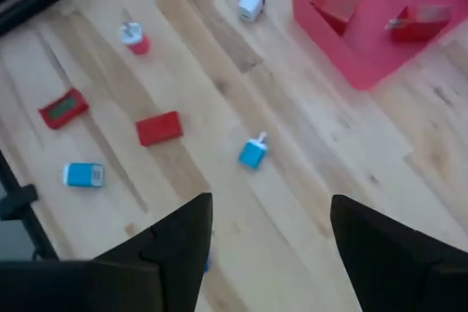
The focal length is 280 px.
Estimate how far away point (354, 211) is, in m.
0.088
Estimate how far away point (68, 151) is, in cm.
41.7
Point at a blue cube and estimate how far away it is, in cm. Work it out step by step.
Pixel: (83, 174)
Edge pixels: (83, 163), (83, 186)
Size in the image = 186 − 163 = 23 px
Physical size ≈ 3.2 cm
Depth = focal length × physical size ÷ size in the image = 280 × 3.2 ÷ 23 = 39.0 cm
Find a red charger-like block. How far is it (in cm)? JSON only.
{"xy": [337, 14], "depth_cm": 39.8}
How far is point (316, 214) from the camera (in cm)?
38.3
